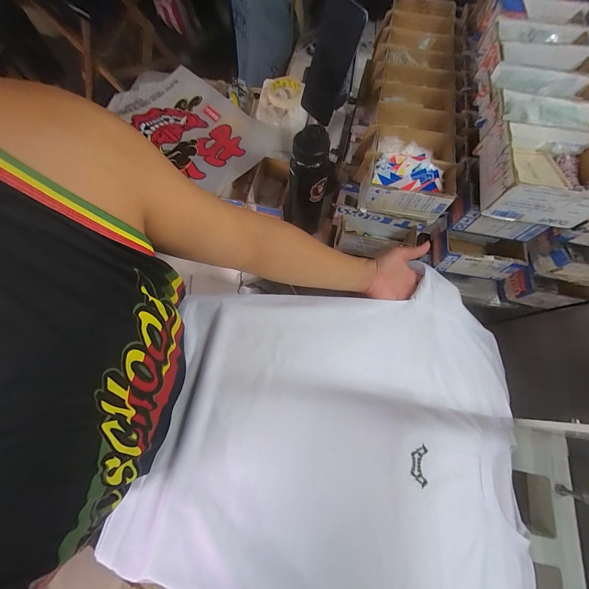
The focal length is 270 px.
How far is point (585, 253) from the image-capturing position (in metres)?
0.589

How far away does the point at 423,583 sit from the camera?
35.2 cm

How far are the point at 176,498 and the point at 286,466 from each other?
167 mm

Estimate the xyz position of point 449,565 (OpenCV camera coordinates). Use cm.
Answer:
(20.7, 36.3, 36.4)

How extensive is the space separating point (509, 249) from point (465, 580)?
596 millimetres

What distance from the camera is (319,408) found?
0.448 metres

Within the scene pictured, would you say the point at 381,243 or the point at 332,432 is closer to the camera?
the point at 332,432

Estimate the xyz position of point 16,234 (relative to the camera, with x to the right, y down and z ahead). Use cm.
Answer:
(-15.9, -3.4, 15.5)

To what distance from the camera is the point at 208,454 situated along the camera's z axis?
1.398 feet

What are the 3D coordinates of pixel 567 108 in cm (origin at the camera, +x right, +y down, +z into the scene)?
(45.5, -31.0, 45.2)

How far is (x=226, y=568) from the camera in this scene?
1.204 feet

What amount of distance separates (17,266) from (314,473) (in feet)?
1.418

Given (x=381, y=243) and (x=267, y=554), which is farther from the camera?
(x=381, y=243)

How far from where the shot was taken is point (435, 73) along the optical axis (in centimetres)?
61.7

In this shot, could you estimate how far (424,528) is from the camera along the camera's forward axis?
15.06 inches

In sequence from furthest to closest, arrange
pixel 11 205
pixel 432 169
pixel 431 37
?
1. pixel 431 37
2. pixel 432 169
3. pixel 11 205

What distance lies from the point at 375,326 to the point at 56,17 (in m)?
2.037

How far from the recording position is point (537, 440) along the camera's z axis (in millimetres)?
547

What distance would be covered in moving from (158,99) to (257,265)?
0.749 metres

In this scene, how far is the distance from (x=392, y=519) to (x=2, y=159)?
55.0cm

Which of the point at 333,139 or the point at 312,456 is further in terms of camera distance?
the point at 333,139

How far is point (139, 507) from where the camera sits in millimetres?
398

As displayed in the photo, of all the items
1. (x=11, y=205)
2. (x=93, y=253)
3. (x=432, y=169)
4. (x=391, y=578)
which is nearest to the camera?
(x=11, y=205)
